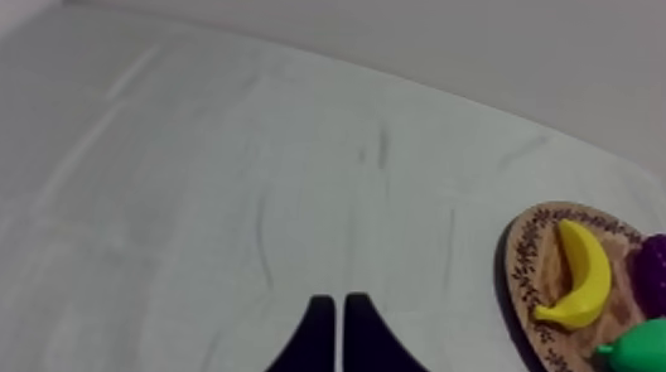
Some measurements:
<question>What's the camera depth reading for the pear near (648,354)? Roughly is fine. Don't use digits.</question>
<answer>Thirty-one centimetres.</answer>
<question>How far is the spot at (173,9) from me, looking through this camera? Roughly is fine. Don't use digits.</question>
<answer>Sixty-four centimetres.</answer>
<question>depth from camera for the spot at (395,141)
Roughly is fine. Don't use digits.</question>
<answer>Fifty-four centimetres.</answer>
